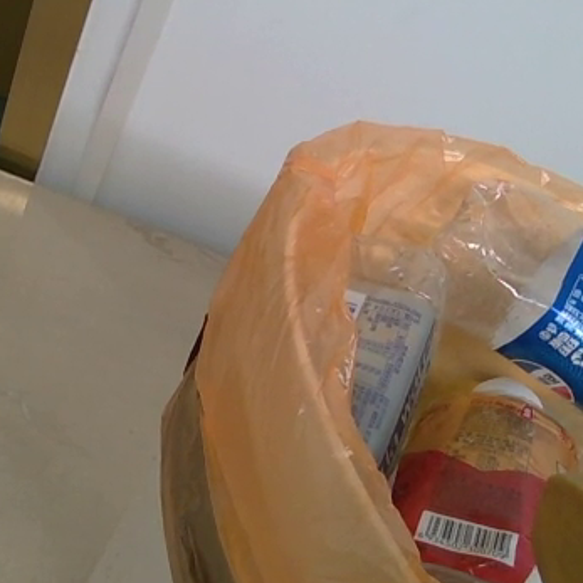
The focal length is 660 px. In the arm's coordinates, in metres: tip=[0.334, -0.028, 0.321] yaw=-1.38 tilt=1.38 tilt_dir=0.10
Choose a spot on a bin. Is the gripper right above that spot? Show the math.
Bin: pixel (269, 377)
Where the gripper would land: below the picture
Offset right in the picture: about 0.022 m
Offset up in the picture: about 0.047 m
Picture right, in the arm's axes = (cos(yaw), sin(yaw)) = (cos(-1.38), sin(-1.38)) = (0.190, -0.982)
Picture up, in the arm's axes = (-sin(yaw), cos(yaw)) = (0.982, 0.190)
Move = offset right * picture right + offset up * picture up = 0.022 * (0.190, -0.982) + 0.047 * (0.982, 0.190) = (0.050, -0.013) m
Target = tip + move = (0.334, -0.028) + (0.050, -0.013) = (0.384, -0.041) m
Length of the move = sqrt(0.050^2 + (-0.013)^2) = 0.052 m
Lined up (within 0.02 m)? 0.052 >= 0.02, so no
